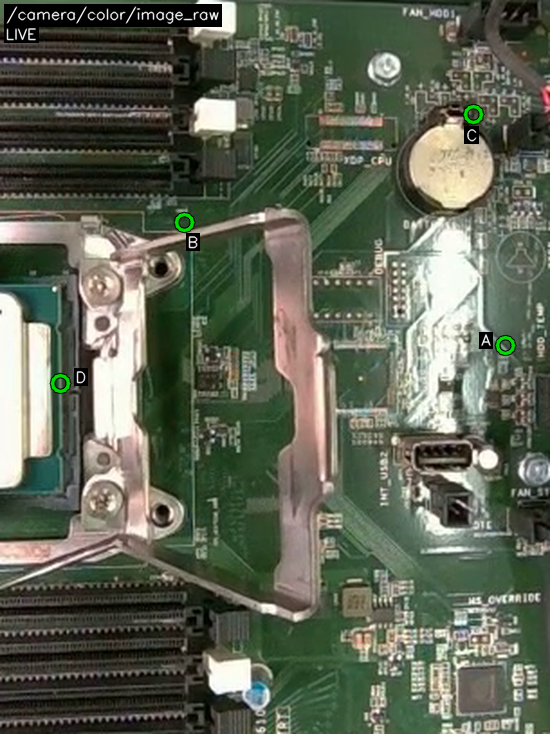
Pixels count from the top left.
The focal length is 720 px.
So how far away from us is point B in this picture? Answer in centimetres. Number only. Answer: 16.1
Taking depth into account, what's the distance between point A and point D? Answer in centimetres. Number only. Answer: 10.2
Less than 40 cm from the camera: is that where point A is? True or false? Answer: True.
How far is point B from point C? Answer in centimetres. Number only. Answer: 7.3
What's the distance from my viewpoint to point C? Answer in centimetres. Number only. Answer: 16.7
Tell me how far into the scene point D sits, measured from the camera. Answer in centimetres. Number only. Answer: 15.2
